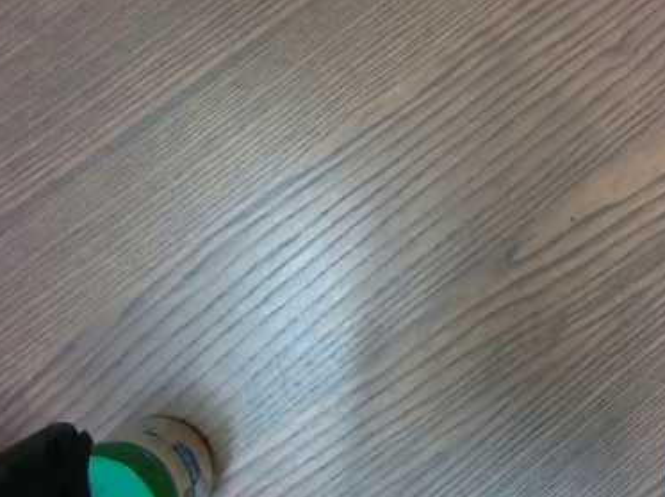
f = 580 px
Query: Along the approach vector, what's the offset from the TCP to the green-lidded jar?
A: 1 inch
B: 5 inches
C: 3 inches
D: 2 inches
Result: B: 5 inches
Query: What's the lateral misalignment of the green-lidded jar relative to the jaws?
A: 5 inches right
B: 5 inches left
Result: B: 5 inches left
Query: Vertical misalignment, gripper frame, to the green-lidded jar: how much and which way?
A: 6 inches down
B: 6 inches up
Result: A: 6 inches down
